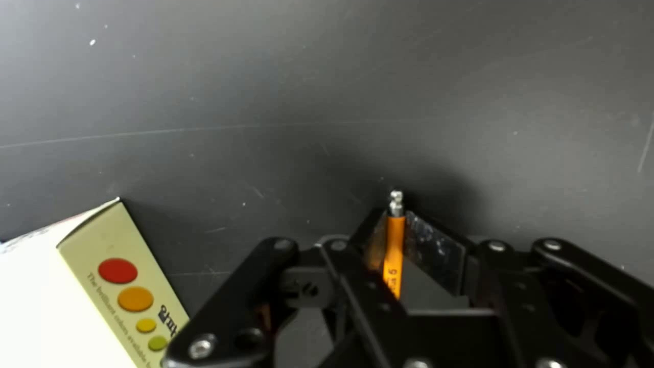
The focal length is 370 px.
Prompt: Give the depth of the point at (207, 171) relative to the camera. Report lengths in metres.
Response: 0.162

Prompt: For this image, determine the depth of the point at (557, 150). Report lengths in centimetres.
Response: 15.7

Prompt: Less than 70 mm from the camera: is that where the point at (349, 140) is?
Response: no

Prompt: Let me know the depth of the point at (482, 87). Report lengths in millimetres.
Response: 149

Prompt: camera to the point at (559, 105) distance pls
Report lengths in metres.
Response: 0.151

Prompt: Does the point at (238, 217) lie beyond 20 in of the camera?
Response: no

